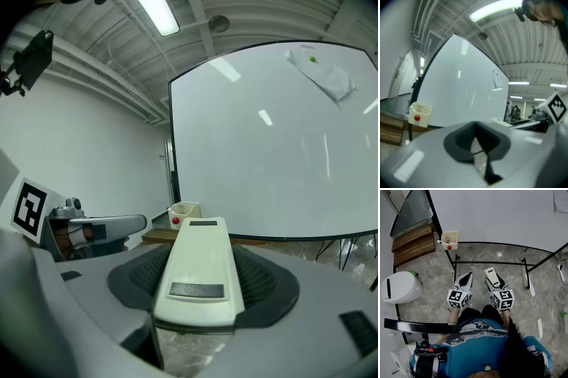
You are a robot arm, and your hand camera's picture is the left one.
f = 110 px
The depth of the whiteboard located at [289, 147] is 0.284m.
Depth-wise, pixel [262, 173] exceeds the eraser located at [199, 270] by 0.287m.
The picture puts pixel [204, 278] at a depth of 0.063m.
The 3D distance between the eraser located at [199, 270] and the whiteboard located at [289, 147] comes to 0.450m.
